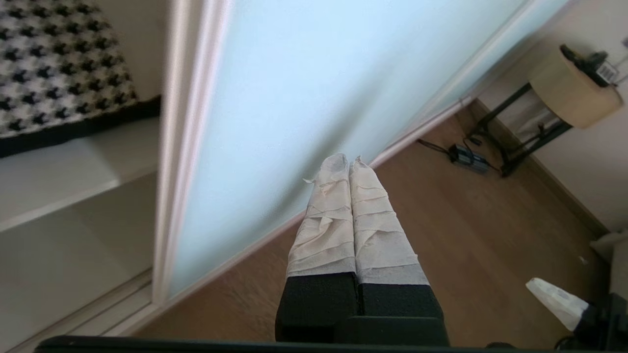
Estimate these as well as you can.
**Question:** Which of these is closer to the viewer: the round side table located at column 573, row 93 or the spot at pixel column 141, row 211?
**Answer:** spot at pixel column 141, row 211

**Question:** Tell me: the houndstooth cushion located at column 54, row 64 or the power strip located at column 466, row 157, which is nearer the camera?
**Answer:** houndstooth cushion

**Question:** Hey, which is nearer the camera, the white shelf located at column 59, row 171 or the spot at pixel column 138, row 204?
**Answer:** white shelf located at column 59, row 171

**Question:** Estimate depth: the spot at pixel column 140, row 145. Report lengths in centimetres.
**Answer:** 46.3

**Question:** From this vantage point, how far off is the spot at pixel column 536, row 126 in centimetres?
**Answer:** 176.7

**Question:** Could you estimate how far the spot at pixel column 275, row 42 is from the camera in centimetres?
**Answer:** 26.8

